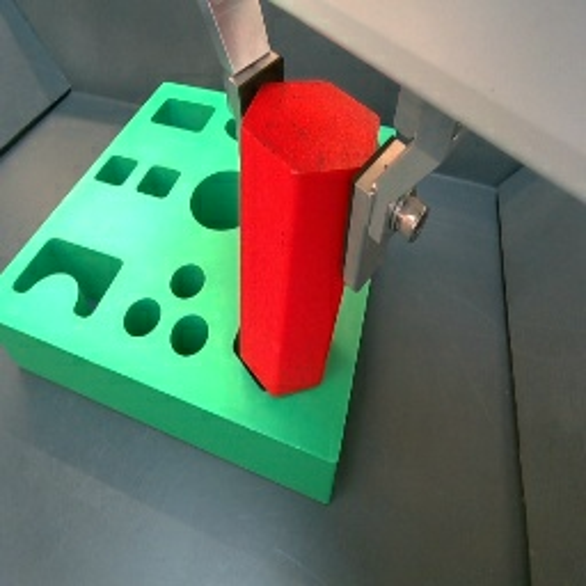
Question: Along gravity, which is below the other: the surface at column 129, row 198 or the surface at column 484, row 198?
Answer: The surface at column 484, row 198 is lower.

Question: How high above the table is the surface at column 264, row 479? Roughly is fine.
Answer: It's 0 millimeters up.

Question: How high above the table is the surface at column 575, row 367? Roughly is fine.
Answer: Its height is 36 millimeters.

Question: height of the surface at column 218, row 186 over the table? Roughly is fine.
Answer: Its height is 40 millimeters.

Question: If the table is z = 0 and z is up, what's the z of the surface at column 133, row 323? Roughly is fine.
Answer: Its height is 39 millimeters.

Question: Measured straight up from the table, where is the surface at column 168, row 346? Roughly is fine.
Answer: Its height is 49 millimeters.

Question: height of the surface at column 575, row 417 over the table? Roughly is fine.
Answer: It's 32 millimeters up.

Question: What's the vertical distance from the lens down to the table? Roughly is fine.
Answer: The camera is at 218 millimeters.

